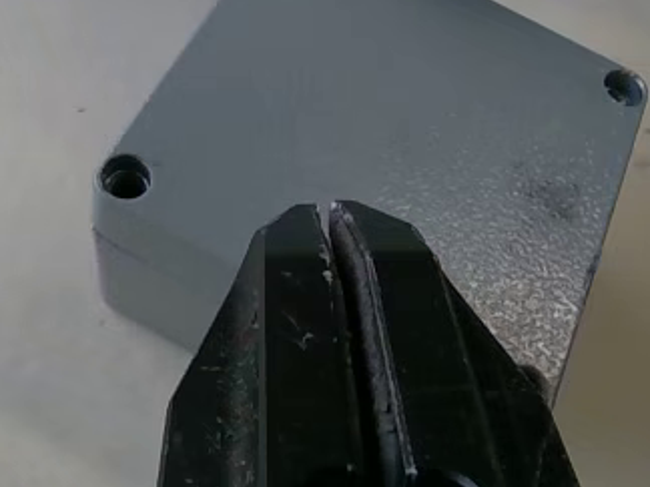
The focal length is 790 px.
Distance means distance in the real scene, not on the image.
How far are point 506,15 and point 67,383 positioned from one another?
109 millimetres

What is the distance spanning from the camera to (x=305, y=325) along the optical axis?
69mm

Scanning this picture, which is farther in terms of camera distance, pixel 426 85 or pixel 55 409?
pixel 55 409

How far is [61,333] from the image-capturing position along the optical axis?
15.9 cm

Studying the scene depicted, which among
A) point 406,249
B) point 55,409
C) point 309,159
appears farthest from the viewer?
point 55,409

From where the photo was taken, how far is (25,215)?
165mm

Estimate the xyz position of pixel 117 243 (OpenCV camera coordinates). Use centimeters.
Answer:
(-3.4, 0.0, 12.8)

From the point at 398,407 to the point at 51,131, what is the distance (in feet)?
0.441

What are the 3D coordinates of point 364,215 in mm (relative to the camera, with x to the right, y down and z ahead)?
(5, -4, 99)

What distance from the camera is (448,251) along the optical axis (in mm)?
121

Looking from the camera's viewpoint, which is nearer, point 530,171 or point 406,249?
point 406,249

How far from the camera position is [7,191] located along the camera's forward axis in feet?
0.544

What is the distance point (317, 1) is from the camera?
13.9 centimetres

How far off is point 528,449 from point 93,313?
0.382 feet

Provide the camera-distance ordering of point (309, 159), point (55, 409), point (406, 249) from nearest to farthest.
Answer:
point (406, 249) → point (309, 159) → point (55, 409)

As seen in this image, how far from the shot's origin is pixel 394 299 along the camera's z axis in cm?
7.2

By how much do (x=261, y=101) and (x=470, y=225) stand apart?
3.9 cm

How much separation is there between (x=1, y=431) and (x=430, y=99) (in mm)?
101

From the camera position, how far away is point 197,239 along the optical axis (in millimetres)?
121

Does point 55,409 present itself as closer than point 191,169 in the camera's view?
No

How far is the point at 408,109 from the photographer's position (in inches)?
5.06

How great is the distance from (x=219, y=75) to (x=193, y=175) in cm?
1.9

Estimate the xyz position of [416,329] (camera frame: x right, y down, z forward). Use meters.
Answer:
(0.008, 0.007, 0.069)
